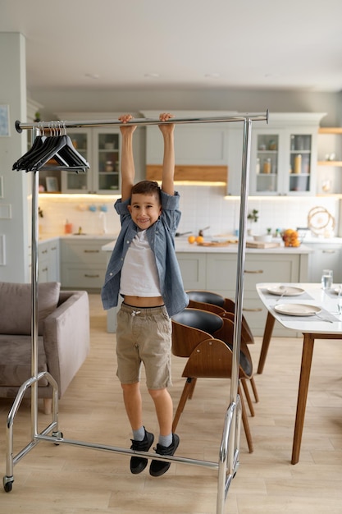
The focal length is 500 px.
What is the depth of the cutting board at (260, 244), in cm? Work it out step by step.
Endpoints: (245, 244), (279, 246)
Real size ≈ 33.2 cm
Size in pixels = √((279 - 245)² + (246 - 244)²) = 34 px
Distance = focal length · real size / size in pixels = 500 · 33.2 / 34 = 488.2 cm
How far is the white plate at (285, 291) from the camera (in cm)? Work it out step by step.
Endpoints: (266, 290), (304, 290)
Real size ≈ 25.4 cm
Size in pixels = 304 - 266 = 38 px
Distance = focal length · real size / size in pixels = 500 · 25.4 / 38 = 334.2 cm
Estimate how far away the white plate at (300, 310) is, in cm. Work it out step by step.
Endpoints: (274, 310), (321, 310)
Real size ≈ 26.7 cm
Size in pixels = 321 - 274 = 47 px
Distance = focal length · real size / size in pixels = 500 · 26.7 / 47 = 284.0 cm
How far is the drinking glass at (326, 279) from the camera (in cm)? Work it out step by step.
Endpoints: (326, 269), (326, 290)
Real size ≈ 14.2 cm
Size in pixels = 290 - 269 = 21 px
Distance = focal length · real size / size in pixels = 500 · 14.2 / 21 = 338.1 cm
